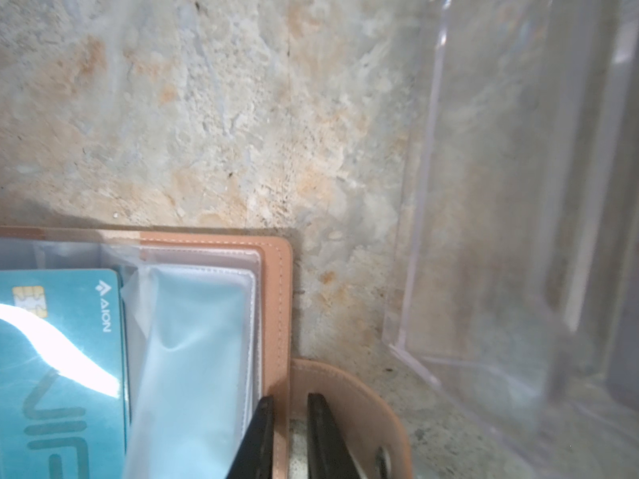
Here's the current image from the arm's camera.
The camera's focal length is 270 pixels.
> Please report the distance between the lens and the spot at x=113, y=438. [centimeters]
around 9.3 centimeters
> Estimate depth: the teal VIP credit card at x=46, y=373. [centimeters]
around 8.7 centimeters
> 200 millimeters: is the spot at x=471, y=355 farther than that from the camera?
nope
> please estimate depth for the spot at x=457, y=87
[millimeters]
around 90 millimeters
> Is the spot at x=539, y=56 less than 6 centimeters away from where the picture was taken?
nope
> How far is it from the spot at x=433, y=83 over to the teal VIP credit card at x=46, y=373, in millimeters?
around 164 millimeters
